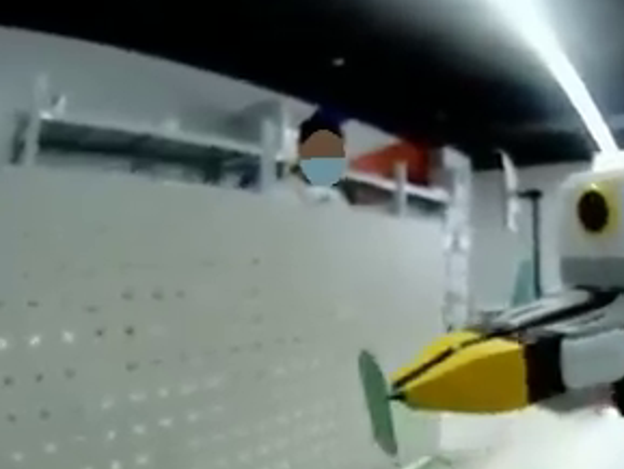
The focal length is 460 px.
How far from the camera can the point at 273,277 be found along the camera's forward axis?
440 millimetres

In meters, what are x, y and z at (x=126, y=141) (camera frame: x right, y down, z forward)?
(-1.057, -0.544, 2.429)

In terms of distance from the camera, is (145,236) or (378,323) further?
(378,323)

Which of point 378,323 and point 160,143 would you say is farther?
point 160,143

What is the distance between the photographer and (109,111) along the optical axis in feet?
9.04

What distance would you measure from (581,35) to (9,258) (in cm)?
368.2

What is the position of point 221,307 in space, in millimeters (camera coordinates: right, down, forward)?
(-80, 62, 395)

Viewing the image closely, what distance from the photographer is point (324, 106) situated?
4020mm

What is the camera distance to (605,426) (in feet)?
2.27

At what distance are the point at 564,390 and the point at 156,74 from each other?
3317 mm

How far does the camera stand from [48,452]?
0.27 metres

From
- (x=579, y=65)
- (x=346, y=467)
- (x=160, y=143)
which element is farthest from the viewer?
(x=579, y=65)

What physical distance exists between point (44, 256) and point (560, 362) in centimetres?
31.7

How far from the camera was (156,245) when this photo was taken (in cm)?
35.3

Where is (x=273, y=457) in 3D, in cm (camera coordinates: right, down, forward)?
(-4.5, 21.9, 42.2)

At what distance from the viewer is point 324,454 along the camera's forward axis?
47.7 centimetres

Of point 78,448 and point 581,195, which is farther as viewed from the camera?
point 78,448

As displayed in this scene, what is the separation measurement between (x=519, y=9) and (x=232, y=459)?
9.025ft

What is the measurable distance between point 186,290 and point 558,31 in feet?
11.44

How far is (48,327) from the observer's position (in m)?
0.28

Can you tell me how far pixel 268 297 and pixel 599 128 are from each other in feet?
15.32

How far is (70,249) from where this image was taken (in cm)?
30.0

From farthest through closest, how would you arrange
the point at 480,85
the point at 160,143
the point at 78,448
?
the point at 480,85
the point at 160,143
the point at 78,448
